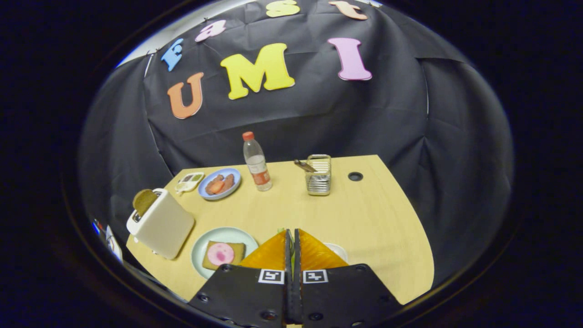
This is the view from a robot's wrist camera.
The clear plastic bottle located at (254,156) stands 23.5 centimetres high.
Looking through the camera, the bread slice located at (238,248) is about 28.0 centimetres away.
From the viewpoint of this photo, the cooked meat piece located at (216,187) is 54.1 centimetres away.
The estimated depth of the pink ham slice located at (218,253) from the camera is 24.9 centimetres.
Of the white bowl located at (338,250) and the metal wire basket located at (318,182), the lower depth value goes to the white bowl.
